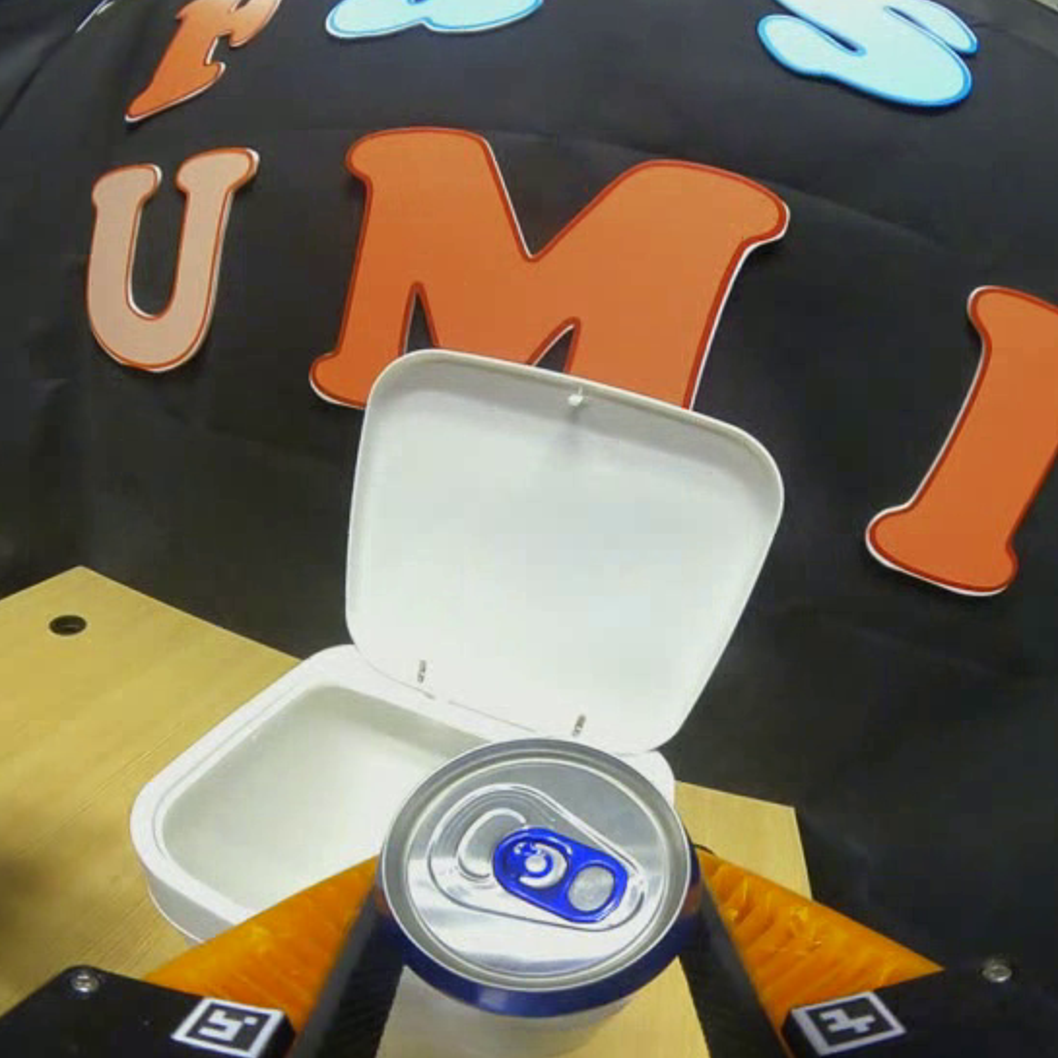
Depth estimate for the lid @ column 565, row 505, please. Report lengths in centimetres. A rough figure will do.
25 centimetres.

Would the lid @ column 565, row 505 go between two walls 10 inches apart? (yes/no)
Yes.

